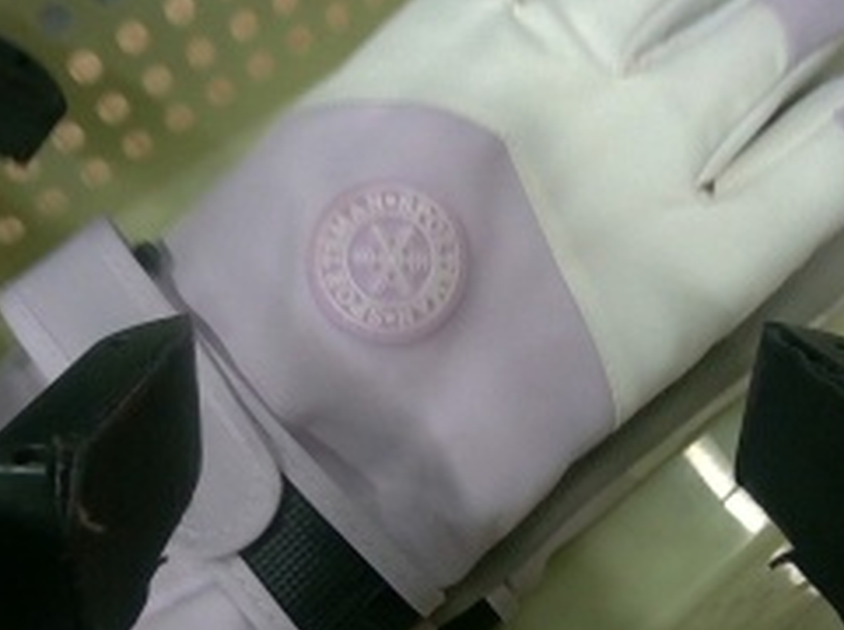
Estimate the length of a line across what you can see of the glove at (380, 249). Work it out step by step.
Physical span ≈ 8.8 cm
Endpoints: (270, 136), (578, 452)
Span in the image = sqrt((578 - 270)^2 + (452 - 136)^2) = 441 px
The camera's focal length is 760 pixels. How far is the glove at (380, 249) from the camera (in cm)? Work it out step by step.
Depth = focal length * physical span / span in the image = 760 * 8.8 / 441 = 15.2 cm
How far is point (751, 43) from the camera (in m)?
0.157
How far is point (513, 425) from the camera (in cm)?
13.6
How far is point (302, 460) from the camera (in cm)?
13.3
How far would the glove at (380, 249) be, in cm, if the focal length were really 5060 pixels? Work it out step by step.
Depth = focal length * physical span / span in the image = 5060 * 8.8 / 441 = 101.0 cm
